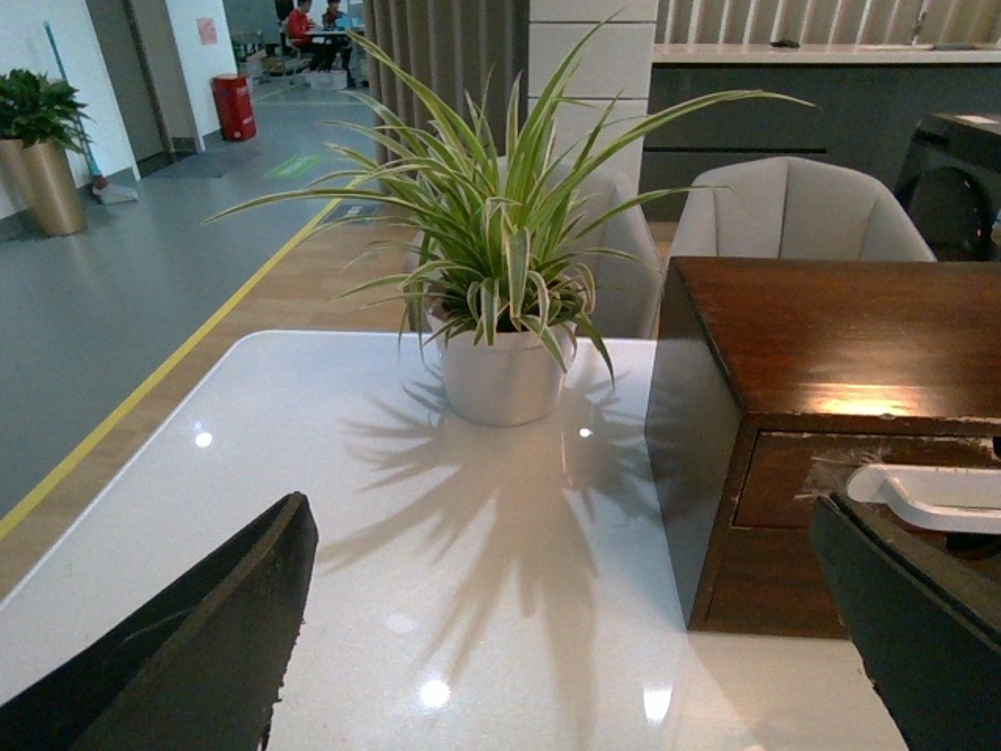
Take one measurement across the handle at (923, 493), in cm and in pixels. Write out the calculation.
Physical span ≈ 3.7 cm
Opposite edges: (922, 528), (924, 467)
Span in pixels = √((924 - 922)² + (528 - 467)²) = 61 px
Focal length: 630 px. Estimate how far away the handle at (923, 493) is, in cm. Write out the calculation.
Distance = focal length · physical span / span in pixels = 630 · 3.7 / 61 = 38.2 cm
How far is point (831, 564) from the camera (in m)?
0.096
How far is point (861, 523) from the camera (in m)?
0.090
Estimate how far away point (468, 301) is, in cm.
62.7
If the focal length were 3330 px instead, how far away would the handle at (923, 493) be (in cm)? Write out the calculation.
Distance = focal length · physical span / span in pixels = 3330 · 3.7 / 61 = 202.0 cm
